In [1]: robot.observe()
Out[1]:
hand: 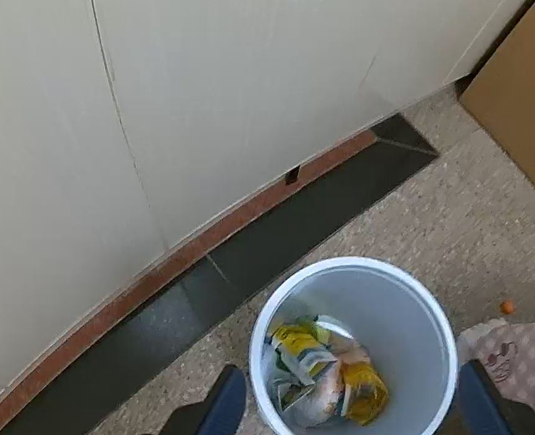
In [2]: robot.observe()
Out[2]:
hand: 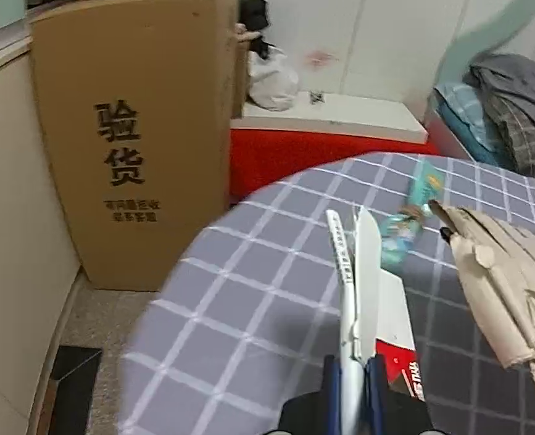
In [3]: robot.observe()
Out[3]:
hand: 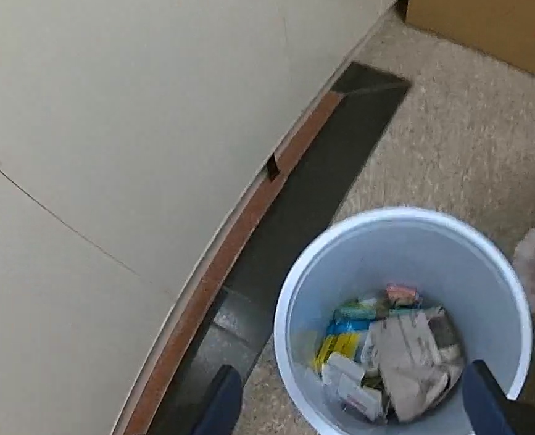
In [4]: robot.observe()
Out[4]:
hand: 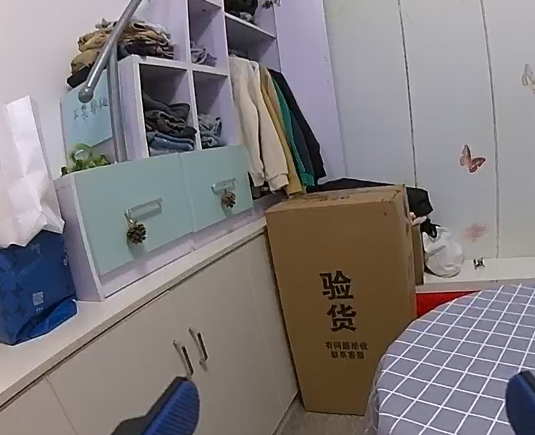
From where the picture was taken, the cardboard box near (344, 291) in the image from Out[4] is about 122 centimetres away.
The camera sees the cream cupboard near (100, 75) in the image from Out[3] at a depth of 28 centimetres.
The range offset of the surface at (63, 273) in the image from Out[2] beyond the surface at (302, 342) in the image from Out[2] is 79 centimetres.
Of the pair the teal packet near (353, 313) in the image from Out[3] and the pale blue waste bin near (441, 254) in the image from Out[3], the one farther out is the teal packet.
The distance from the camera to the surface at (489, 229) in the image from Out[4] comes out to 160 centimetres.
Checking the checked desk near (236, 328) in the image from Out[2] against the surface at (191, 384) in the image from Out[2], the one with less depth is the surface at (191, 384) in the image from Out[2].
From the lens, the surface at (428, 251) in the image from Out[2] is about 27 centimetres away.
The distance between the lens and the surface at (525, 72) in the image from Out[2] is 110 centimetres.
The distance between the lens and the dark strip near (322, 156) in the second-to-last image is 73 centimetres.
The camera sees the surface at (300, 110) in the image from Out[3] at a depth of 68 centimetres.
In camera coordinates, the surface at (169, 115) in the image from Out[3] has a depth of 39 centimetres.
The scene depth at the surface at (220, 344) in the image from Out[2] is 20 centimetres.
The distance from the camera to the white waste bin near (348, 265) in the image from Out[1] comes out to 45 centimetres.
